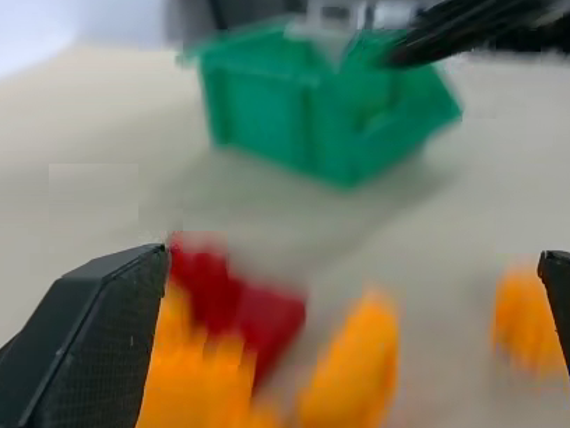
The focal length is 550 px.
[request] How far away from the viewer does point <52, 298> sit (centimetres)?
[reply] 7.4 centimetres
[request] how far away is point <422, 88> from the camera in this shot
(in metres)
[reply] 0.440 metres
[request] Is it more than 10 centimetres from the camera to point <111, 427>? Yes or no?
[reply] no
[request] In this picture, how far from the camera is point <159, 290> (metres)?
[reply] 0.100 metres
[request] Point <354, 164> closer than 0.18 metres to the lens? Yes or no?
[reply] no
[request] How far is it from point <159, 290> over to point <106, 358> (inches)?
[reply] 1.1 inches
